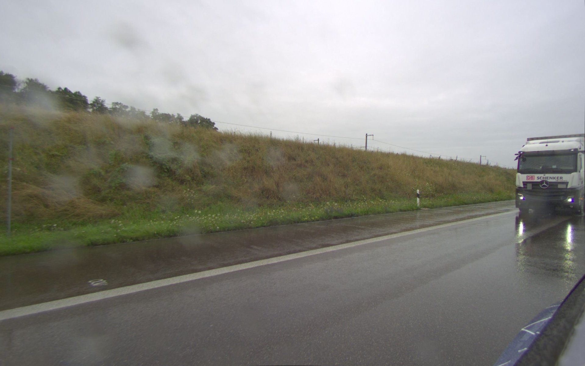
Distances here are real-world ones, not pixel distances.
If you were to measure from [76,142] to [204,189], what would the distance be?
5.45 metres

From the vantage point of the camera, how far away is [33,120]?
39.8 ft

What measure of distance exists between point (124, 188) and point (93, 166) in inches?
51.2

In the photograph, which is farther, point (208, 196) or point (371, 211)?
point (371, 211)

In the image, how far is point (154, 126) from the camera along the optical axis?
15559 millimetres

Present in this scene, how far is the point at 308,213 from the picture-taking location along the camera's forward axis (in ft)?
39.2

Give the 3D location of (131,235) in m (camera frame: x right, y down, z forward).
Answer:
(-3.98, 1.36, 7.69)

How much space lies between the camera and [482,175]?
4024cm

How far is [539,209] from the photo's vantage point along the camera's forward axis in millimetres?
16305

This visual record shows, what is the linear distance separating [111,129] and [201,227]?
8.34 metres

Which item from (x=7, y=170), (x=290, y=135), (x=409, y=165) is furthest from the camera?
(x=409, y=165)

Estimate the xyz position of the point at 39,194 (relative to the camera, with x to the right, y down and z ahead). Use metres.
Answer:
(-7.69, 0.45, 9.33)

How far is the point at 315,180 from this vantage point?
18.0 metres

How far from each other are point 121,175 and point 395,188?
18.2 m

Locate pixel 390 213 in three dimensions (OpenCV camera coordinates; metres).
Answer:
(5.08, 1.61, 15.13)

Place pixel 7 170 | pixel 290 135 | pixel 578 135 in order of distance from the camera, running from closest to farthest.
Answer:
pixel 7 170 → pixel 578 135 → pixel 290 135

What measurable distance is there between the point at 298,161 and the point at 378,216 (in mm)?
6873

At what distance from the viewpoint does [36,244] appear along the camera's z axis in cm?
637

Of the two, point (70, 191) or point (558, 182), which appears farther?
point (558, 182)

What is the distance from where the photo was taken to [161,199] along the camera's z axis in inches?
454

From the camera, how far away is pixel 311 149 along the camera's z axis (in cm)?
2259

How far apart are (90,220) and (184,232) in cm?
359

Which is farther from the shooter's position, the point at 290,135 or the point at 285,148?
the point at 290,135
